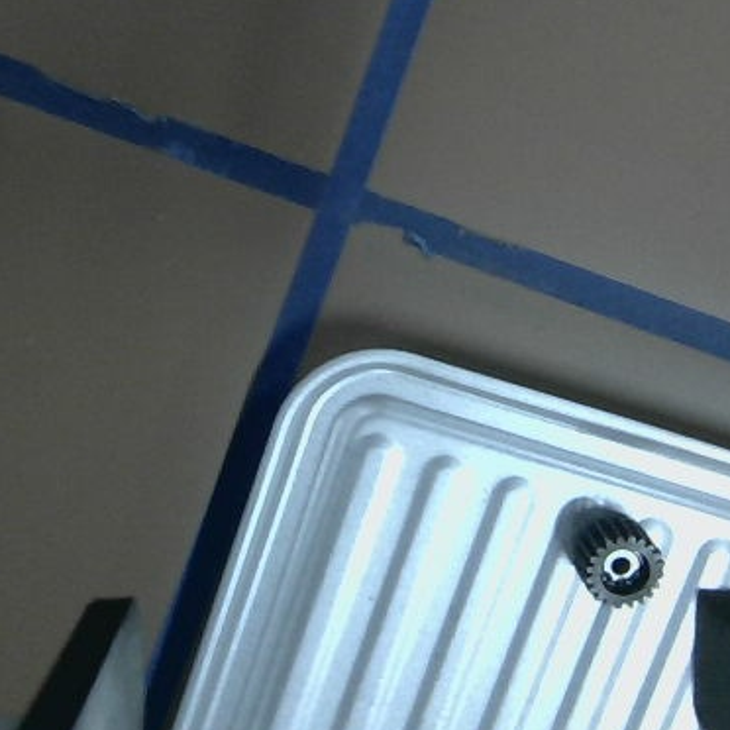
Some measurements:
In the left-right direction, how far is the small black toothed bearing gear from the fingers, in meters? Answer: right: 0.061
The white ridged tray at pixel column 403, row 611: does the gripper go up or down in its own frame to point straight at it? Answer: down
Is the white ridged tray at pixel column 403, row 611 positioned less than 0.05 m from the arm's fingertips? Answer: No
